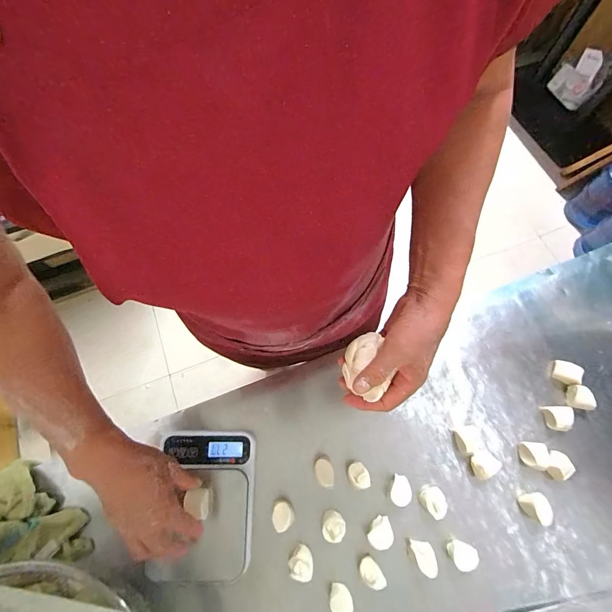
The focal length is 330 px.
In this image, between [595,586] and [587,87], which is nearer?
[595,586]

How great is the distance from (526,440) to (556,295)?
0.29 meters

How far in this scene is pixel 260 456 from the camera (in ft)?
1.76

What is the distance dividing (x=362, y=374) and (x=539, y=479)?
0.42m

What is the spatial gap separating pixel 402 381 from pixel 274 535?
0.34 m

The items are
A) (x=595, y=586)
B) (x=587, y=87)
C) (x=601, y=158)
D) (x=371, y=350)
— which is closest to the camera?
(x=371, y=350)

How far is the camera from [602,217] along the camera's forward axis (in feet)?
4.63

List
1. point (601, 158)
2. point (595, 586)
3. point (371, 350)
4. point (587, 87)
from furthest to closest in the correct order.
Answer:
point (587, 87)
point (601, 158)
point (595, 586)
point (371, 350)

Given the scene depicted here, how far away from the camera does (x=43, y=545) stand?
461 millimetres

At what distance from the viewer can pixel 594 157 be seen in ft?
4.99

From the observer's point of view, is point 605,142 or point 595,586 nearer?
point 595,586

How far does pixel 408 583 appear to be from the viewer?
18.45 inches

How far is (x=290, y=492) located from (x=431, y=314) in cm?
37.7

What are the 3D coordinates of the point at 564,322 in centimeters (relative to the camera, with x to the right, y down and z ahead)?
(48.7, 3.1, 61.5)

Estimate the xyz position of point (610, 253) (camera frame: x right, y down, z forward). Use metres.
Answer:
(0.611, -0.105, 0.655)

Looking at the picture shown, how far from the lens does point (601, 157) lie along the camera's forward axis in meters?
1.48

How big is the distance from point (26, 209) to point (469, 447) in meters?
0.62

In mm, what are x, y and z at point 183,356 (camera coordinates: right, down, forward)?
(-510, 212, 1363)

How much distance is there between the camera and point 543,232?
5.308 ft

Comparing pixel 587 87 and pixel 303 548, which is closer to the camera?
pixel 303 548

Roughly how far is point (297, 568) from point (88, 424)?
0.35m

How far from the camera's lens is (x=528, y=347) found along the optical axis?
584 mm

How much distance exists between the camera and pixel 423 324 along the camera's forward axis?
33.3 centimetres
